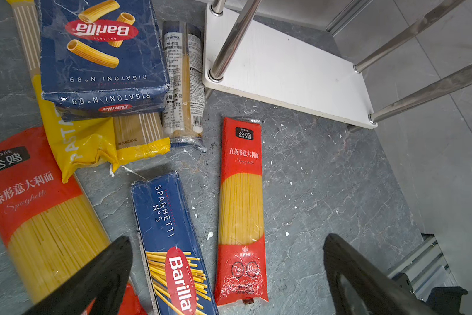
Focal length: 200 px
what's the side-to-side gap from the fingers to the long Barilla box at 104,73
15.8 centimeters left
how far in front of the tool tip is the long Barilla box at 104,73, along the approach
20.3 centimeters
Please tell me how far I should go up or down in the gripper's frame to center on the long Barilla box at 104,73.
4.1 centimeters up
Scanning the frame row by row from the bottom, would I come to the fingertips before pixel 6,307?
no
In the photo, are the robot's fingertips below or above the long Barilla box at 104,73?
below
